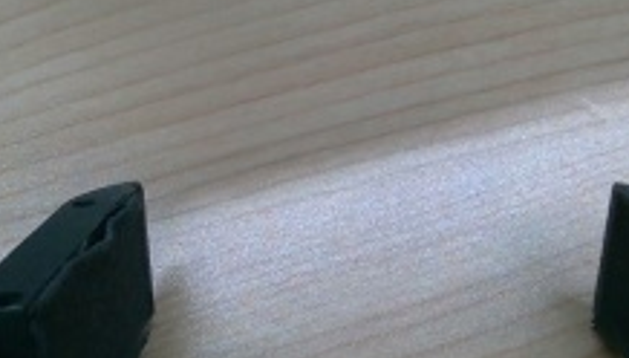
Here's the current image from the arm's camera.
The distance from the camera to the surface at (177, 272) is 10.8 cm.
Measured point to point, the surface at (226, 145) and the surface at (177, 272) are 2.7 cm apart.
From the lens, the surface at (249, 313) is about 10.4 cm away.
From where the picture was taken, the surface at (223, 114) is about 12.4 cm away.
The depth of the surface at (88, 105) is 12.5 cm.
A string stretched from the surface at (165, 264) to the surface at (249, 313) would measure 1.7 cm.
